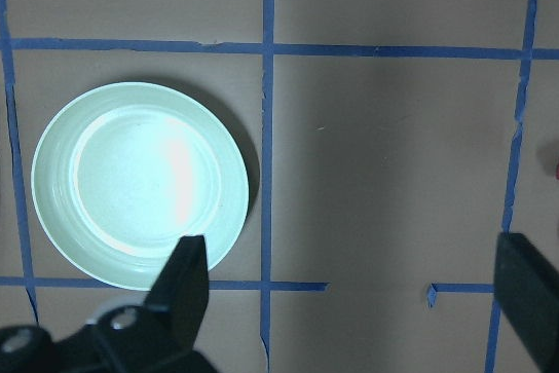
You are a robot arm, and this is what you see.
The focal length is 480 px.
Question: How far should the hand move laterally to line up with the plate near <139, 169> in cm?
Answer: 18.4 centimeters left

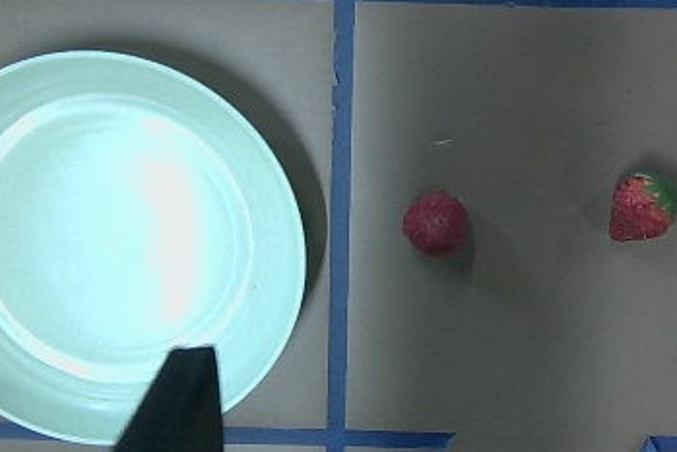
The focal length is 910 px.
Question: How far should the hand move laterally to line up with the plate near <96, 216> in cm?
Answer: 18.1 centimeters left

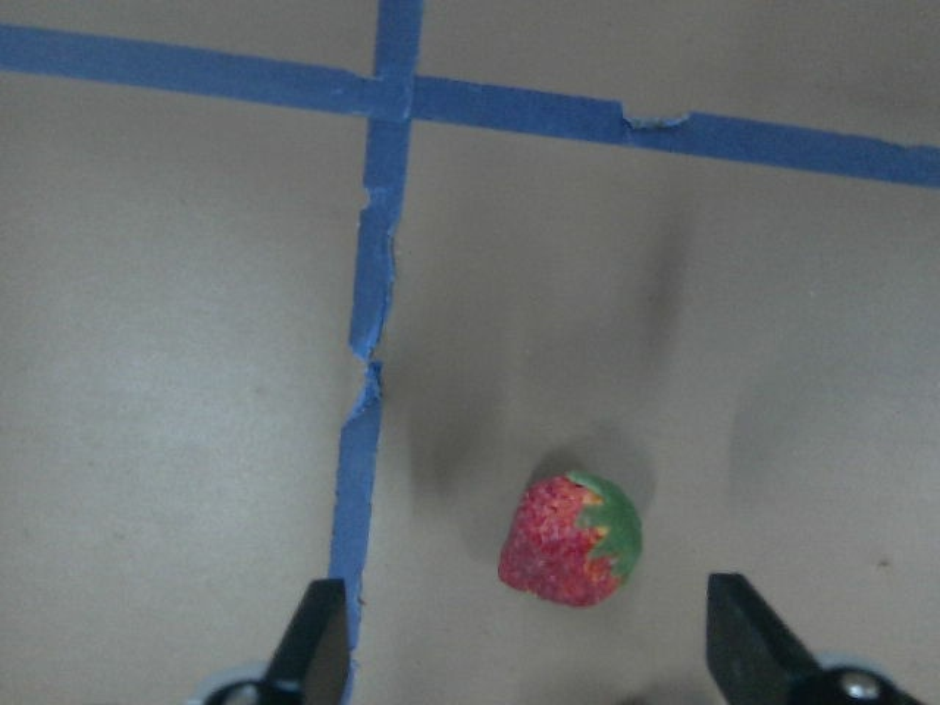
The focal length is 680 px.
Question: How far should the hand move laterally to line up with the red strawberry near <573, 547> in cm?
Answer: 1.1 centimeters right

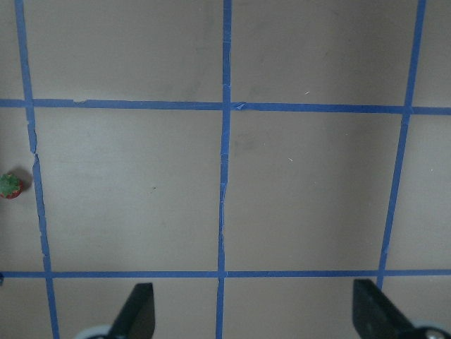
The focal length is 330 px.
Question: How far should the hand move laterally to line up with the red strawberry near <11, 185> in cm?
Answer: 27.6 centimeters left

